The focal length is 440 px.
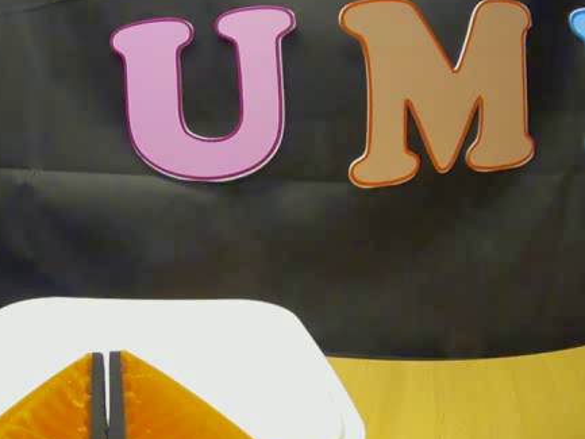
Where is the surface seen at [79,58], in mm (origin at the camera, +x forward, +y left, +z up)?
(641, 368, 328)

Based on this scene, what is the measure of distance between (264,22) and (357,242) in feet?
1.347

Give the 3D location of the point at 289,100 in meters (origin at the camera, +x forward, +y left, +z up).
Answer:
(0.631, -0.002, 0.200)

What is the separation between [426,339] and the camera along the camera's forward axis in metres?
0.722

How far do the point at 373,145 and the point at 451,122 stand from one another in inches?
5.25

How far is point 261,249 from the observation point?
0.703m

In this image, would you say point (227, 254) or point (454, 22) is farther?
point (227, 254)

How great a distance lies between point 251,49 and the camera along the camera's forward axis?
61.3 cm

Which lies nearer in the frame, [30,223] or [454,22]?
[454,22]

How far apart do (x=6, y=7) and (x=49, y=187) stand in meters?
0.443

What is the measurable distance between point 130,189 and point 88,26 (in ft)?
1.154

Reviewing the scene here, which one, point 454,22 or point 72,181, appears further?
point 72,181

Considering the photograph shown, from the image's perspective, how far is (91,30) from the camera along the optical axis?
0.627 metres

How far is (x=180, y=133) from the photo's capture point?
662 mm

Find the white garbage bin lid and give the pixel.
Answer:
[218, 346]

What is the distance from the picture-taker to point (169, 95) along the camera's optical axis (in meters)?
0.647

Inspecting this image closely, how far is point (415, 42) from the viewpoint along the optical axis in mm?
582

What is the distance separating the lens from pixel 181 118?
656 millimetres
